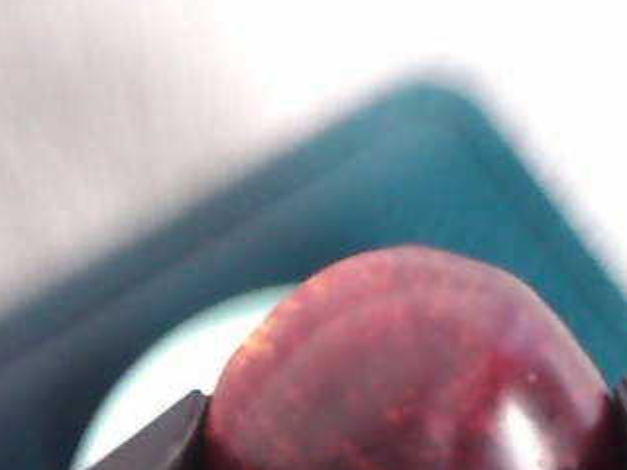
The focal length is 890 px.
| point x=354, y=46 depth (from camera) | 0.325 m |
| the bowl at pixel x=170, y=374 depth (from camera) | 0.259 m |
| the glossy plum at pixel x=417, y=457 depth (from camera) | 0.093 m |
